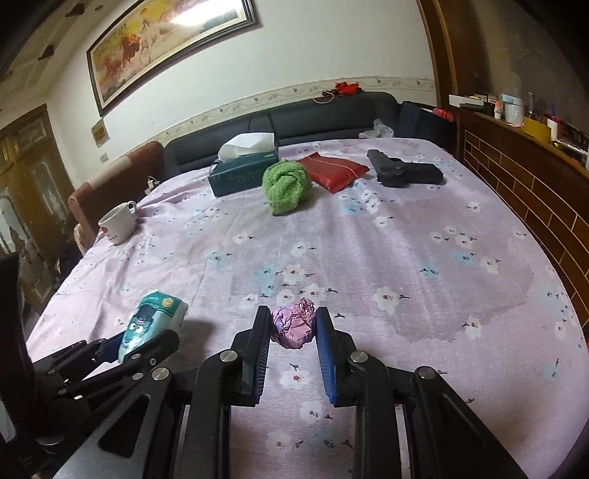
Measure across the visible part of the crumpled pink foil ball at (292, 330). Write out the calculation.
True size ≈ 2.3 cm
Edge pixels: (292, 349), (294, 304)
Size in pixels = √((294 - 292)² + (349 - 304)²) = 45 px
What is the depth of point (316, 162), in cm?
41.1
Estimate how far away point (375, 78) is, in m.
1.093
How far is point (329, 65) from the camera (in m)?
1.100
